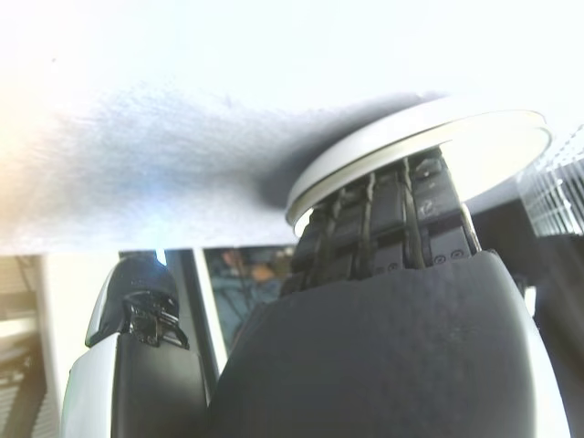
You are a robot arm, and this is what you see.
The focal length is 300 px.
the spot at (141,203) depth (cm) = 18.2
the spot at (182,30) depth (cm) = 8.7
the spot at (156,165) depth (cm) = 14.9
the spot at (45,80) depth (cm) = 8.6
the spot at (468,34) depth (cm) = 12.6
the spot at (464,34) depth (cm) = 12.6
